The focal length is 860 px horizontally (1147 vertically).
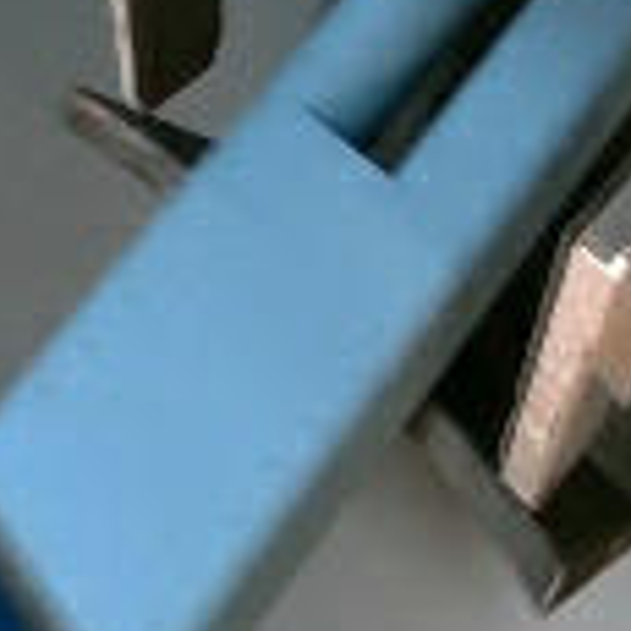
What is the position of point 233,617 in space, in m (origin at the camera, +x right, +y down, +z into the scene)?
(-0.012, 0.034, 0.126)

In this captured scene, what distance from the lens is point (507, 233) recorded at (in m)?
0.145

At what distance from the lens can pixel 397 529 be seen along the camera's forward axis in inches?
8.53

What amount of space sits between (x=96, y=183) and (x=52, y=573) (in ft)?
0.536

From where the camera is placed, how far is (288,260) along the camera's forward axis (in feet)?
0.471

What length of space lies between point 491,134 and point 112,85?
0.160 m

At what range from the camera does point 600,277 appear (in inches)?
4.25

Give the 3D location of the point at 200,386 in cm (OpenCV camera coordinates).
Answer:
(-1.8, 0.9, 13.6)

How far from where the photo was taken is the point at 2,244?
0.297 m

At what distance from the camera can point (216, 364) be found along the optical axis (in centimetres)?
13.7

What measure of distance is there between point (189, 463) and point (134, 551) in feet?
0.043

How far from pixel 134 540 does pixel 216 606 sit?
1.5cm

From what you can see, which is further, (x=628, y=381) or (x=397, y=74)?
(x=397, y=74)

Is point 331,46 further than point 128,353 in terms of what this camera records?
Yes

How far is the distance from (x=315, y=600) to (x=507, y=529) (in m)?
0.104

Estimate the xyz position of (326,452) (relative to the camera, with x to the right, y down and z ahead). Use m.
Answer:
(0.002, 0.016, 0.129)

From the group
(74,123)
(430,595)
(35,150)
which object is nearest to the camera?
(74,123)

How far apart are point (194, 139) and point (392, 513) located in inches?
3.34

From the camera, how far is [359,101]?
0.527 feet

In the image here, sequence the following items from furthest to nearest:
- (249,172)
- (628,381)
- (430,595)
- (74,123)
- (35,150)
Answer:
(35,150) → (430,595) → (74,123) → (249,172) → (628,381)

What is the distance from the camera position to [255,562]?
0.125 m

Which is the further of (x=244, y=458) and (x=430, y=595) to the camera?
(x=430, y=595)

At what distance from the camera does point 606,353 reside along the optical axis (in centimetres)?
11.6
